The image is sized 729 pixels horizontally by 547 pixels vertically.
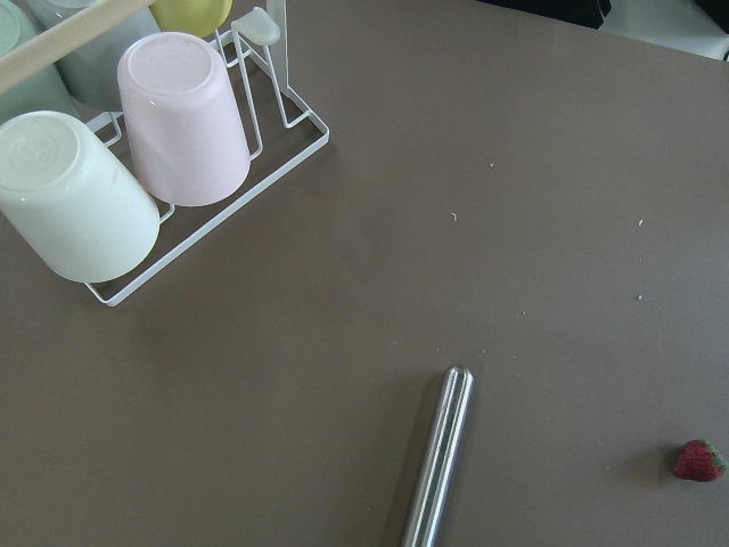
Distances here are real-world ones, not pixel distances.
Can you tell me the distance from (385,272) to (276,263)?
9.0 cm

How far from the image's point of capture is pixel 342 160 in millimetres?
463

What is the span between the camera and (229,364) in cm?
40.5

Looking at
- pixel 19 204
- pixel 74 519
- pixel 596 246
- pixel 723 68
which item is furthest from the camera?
pixel 723 68

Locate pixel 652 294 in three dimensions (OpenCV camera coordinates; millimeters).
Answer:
(254, 16, 468)

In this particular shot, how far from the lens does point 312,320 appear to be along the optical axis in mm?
423

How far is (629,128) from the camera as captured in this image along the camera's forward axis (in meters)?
0.511

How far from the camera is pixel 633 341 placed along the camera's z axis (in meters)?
0.454

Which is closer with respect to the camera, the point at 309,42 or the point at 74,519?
the point at 74,519

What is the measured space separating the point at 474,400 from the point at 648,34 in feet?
1.826

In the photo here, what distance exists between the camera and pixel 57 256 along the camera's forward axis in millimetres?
296

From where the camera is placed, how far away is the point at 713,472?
1.331ft

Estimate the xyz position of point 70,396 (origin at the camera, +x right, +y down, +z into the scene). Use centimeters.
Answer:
(-21.4, 8.7, 38.4)

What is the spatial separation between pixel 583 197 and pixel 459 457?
258 millimetres

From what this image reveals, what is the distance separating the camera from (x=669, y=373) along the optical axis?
451mm

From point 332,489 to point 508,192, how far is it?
291mm

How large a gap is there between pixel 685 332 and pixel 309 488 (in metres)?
0.346

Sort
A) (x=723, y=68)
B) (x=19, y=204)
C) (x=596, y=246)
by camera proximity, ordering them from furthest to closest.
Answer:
1. (x=723, y=68)
2. (x=596, y=246)
3. (x=19, y=204)

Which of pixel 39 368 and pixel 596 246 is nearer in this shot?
pixel 39 368

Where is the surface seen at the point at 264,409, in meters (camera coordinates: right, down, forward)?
(-0.076, 0.100, 0.400)

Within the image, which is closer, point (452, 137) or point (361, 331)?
point (361, 331)

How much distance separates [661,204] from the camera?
493mm

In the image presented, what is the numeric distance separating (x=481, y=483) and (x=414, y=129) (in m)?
0.305
